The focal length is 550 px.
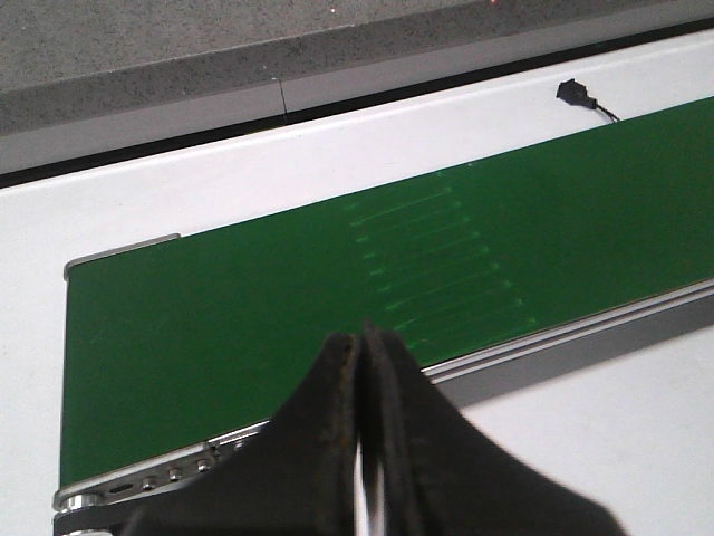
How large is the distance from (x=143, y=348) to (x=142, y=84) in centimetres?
26.7

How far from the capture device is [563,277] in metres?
0.342

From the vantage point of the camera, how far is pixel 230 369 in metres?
0.317

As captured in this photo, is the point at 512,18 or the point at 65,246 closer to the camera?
the point at 65,246

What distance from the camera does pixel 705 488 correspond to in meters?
0.323

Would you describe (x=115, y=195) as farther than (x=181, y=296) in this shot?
Yes

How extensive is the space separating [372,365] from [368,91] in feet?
1.640

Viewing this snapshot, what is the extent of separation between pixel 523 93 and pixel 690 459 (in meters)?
0.375

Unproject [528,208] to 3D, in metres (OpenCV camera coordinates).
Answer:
(0.118, -0.024, 0.381)

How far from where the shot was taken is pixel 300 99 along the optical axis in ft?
1.816

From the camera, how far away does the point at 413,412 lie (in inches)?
3.20

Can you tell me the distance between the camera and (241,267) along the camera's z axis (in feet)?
1.191

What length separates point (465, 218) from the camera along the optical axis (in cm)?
37.8

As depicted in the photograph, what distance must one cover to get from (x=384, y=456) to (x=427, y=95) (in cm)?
53.9

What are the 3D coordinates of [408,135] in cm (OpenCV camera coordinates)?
(5.0, -10.6, 54.1)

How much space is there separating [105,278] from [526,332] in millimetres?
270

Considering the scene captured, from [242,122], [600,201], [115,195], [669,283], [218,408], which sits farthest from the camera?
[242,122]

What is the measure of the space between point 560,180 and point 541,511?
0.368m

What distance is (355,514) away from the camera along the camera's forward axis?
66 mm

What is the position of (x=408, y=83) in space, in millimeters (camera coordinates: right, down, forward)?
(54, -169, 578)

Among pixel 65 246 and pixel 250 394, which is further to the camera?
pixel 65 246

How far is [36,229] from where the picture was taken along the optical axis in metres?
0.488

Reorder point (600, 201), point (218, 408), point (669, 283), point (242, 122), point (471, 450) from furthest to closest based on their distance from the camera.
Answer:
point (242, 122) → point (600, 201) → point (669, 283) → point (218, 408) → point (471, 450)
